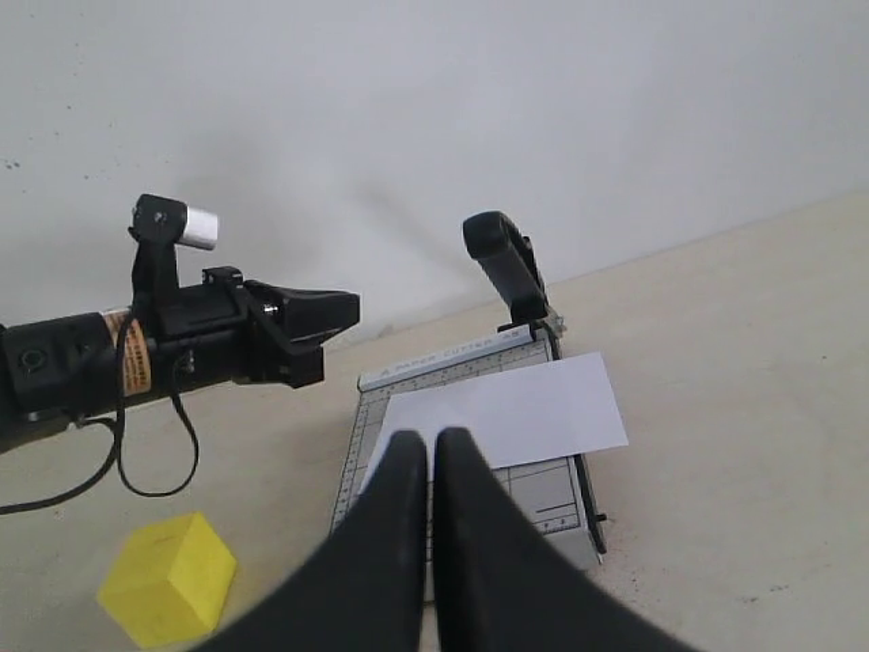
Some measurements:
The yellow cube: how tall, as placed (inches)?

2.6 inches

